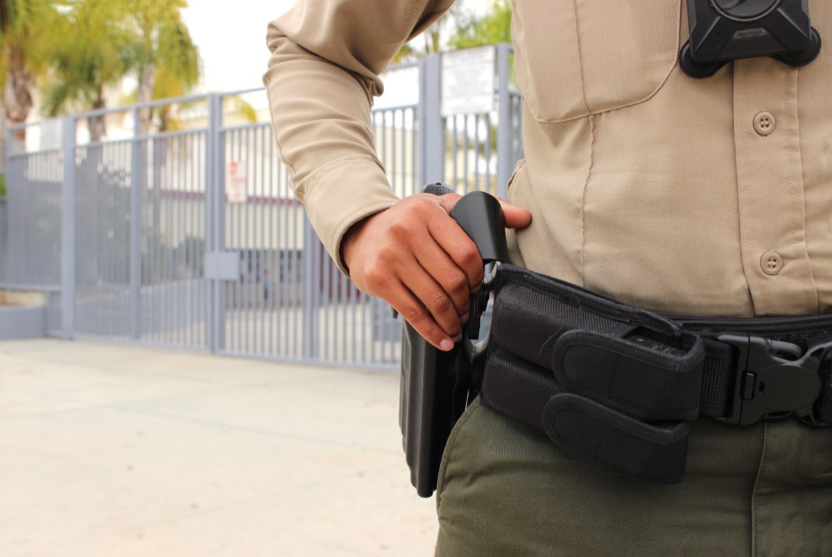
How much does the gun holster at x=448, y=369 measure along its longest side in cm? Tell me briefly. Looks like 25.3 cm.
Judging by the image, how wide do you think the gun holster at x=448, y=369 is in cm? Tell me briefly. Around 6.9 cm across.
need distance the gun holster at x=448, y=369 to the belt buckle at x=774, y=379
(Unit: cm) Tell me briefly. Roughly 27.2 cm in a straight line.
